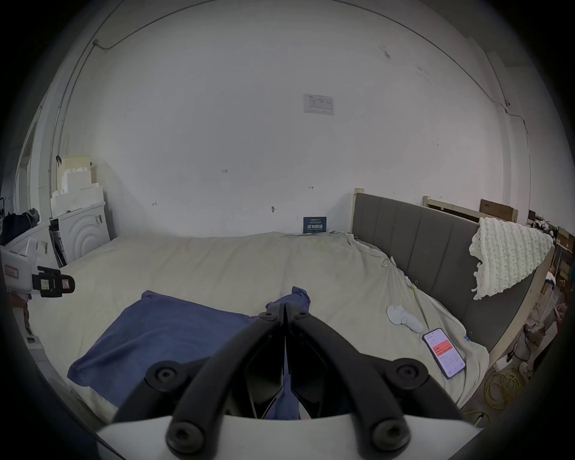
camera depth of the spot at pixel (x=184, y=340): 33.2 centimeters
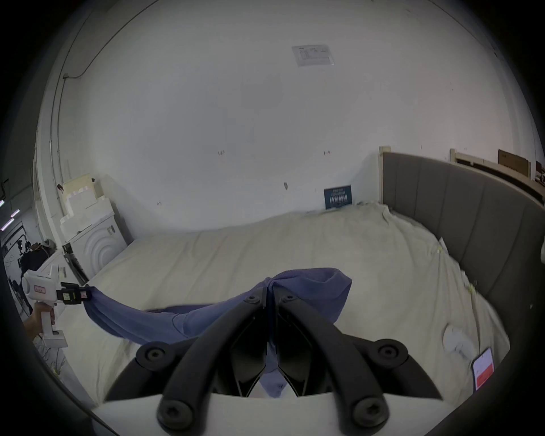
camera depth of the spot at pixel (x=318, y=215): 86.9 centimeters
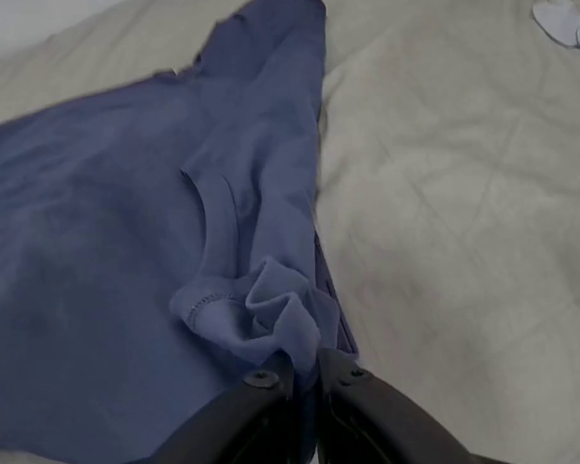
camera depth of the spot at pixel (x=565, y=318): 14.9 centimeters
